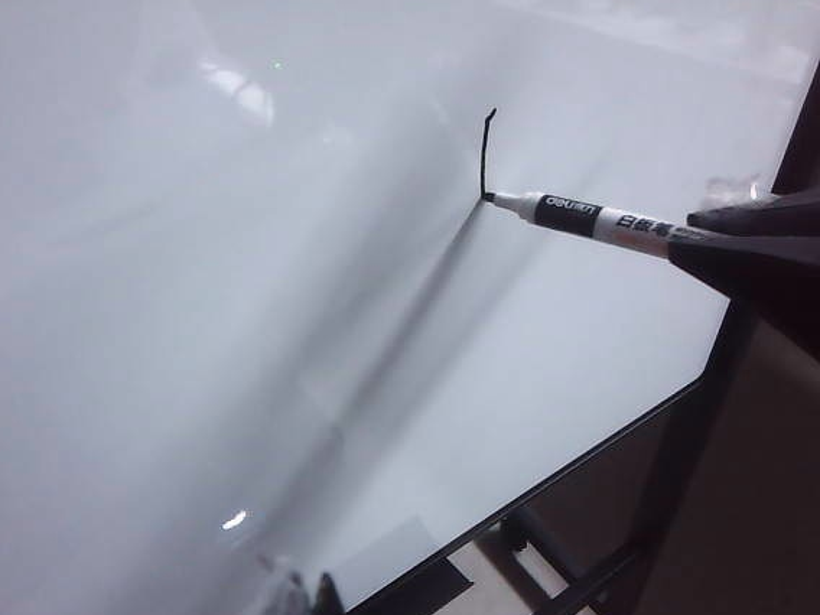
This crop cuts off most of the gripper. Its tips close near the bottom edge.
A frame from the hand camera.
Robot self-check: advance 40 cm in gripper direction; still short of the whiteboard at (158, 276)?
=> No.
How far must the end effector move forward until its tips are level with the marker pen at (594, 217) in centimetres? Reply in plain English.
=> The approach-axis offset between the TCP and the marker pen at (594, 217) is 21 cm.
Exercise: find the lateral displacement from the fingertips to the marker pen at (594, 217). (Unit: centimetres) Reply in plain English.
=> The sideways correction needed to align the end effector with the marker pen at (594, 217) is 10 cm right.
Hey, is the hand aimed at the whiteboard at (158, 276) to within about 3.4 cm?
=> No.
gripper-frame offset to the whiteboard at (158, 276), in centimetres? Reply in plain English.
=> The hand-frame displacement from the fingertips to the whiteboard at (158, 276) is 7 cm left, 2 cm down and 16 cm forward.
